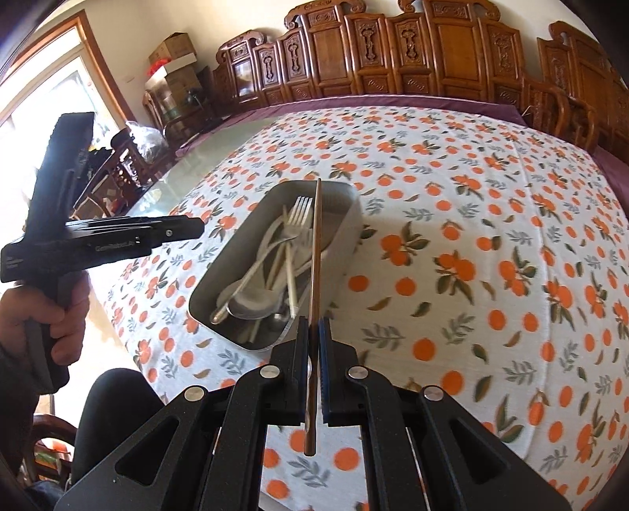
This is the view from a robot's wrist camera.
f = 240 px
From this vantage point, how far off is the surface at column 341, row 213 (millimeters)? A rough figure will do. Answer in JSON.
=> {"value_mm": 308}
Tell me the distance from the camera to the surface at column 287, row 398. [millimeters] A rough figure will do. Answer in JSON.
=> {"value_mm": 71}
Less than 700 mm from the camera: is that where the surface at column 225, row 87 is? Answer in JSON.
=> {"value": false}
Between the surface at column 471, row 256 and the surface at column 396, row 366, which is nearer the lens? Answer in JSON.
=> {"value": "surface at column 396, row 366"}
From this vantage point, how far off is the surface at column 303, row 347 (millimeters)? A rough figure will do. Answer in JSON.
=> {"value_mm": 98}
